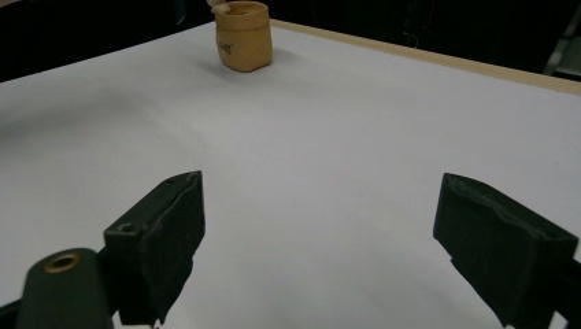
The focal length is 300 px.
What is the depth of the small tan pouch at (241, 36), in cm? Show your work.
Actual span ≈ 7.7 cm
Endpoints: (216, 38), (271, 34)
Span in the image = √((271 - 216)² + (38 - 34)²) = 55 px
Depth = focal length · actual span / span in the image = 300 · 7.7 / 55 = 42.0 cm
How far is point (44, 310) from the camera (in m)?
0.048
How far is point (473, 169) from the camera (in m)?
0.241
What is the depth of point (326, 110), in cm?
32.9
